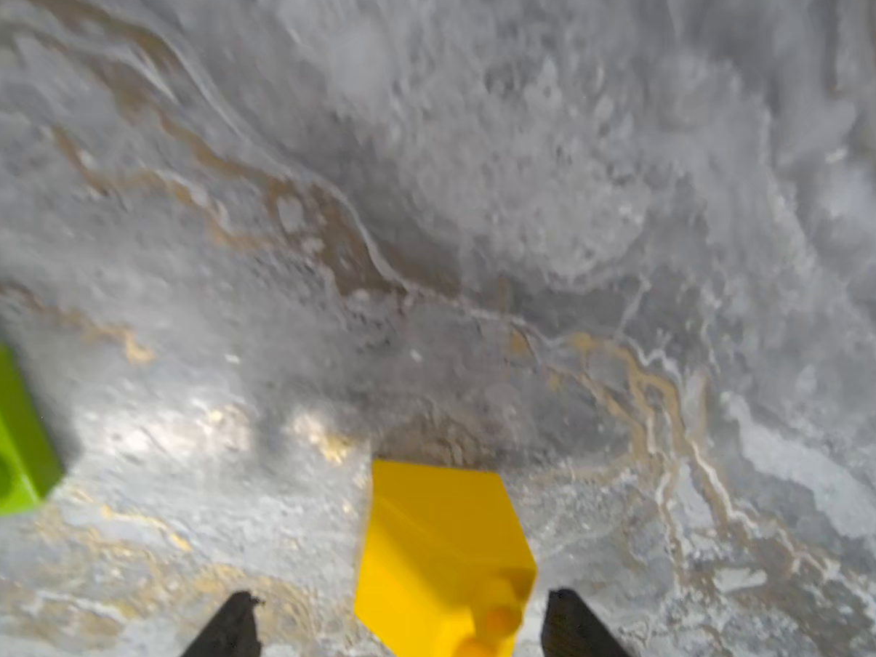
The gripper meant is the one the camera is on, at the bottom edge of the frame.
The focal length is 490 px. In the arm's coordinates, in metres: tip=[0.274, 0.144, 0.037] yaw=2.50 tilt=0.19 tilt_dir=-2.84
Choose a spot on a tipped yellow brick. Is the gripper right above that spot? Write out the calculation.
Tipped yellow brick: pixel (440, 559)
Spot straight below the gripper: (410, 621)
Offset right in the image: about 0.005 m
Offset up in the image: about 0.013 m
Image right, in the arm's axes = (cos(yaw), sin(yaw)) = (cos(2.50), sin(2.50)) = (-0.801, 0.598)
Image up, in the arm's axes = (-sin(yaw), cos(yaw)) = (-0.598, -0.801)
Move = offset right * image right + offset up * image up = 0.005 * (-0.801, 0.598) + 0.013 * (-0.598, -0.801) = (-0.012, -0.007) m
Target = tip + move = (0.274, 0.144) + (-0.012, -0.007) = (0.262, 0.137) m
Length of the move = sqrt((-0.012)^2 + (-0.007)^2) = 0.014 m
Lined up (within 0.02 m)? 0.014 < 0.02, so yes
